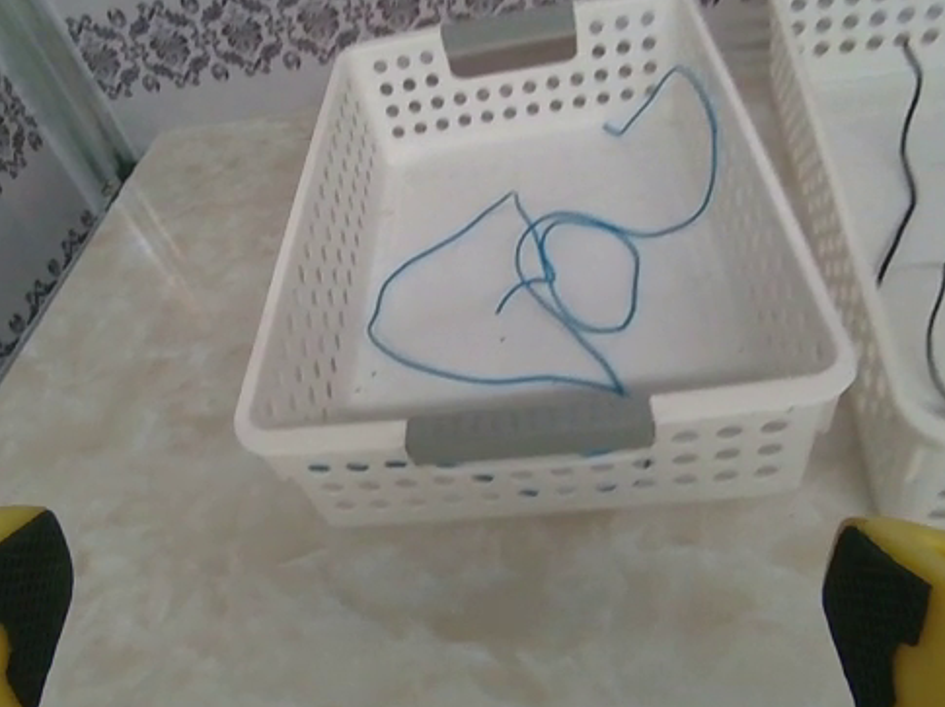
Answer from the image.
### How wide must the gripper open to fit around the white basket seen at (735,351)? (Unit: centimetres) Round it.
around 21 centimetres

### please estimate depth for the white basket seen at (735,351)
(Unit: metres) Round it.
around 0.34 metres

